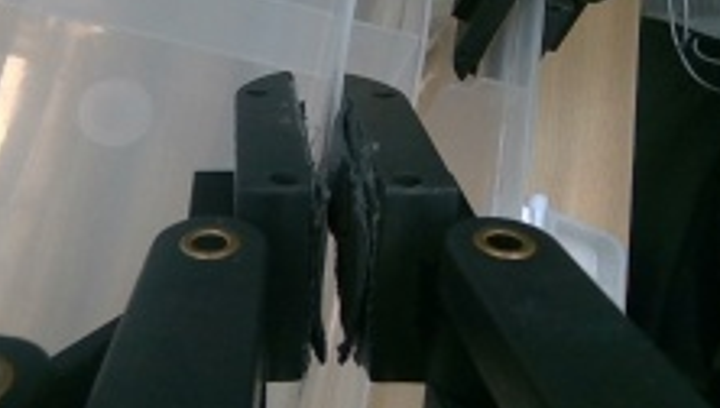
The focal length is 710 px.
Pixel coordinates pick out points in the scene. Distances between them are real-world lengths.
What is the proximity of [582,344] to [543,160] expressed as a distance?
25.0 cm

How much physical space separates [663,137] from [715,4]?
0.438 feet

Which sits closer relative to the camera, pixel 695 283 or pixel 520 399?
pixel 520 399

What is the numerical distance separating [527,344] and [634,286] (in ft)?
0.884

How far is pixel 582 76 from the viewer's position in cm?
32.2

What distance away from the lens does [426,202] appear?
0.084m

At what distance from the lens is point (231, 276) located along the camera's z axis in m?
0.071

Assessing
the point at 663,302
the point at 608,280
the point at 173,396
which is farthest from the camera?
the point at 663,302

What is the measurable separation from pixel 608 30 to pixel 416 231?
0.280 meters

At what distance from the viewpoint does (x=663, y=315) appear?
30.6 centimetres

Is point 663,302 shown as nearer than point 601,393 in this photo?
No

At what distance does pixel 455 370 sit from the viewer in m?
0.081

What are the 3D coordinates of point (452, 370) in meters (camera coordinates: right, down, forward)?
(0.010, 0.018, 0.082)

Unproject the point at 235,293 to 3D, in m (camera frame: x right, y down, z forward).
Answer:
(-0.012, 0.009, 0.068)

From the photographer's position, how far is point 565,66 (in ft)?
1.057

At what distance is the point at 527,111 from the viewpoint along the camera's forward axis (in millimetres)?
199

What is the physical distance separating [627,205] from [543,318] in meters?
0.257

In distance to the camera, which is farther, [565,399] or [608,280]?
[608,280]

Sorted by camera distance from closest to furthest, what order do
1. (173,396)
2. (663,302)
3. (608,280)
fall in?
(173,396) → (608,280) → (663,302)

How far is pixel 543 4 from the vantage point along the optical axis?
21.7 centimetres

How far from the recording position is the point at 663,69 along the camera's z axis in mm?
400

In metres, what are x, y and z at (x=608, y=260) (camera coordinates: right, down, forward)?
(0.073, 0.016, 0.225)

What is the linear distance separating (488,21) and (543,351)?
0.179 m
